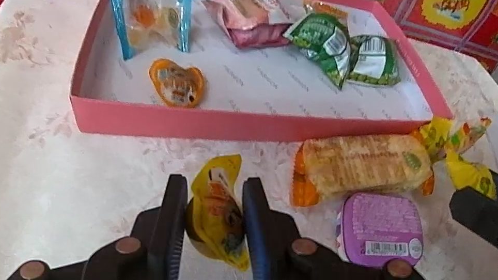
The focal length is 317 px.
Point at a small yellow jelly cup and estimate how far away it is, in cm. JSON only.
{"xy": [217, 210], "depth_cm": 10.4}
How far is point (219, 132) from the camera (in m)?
0.19
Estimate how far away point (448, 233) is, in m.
0.17
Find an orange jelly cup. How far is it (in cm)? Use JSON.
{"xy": [176, 83], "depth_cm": 19.9}
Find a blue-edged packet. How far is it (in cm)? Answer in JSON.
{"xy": [151, 23], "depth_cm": 22.2}
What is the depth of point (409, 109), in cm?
24.4
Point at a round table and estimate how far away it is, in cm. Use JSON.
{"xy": [17, 164], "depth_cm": 16.0}
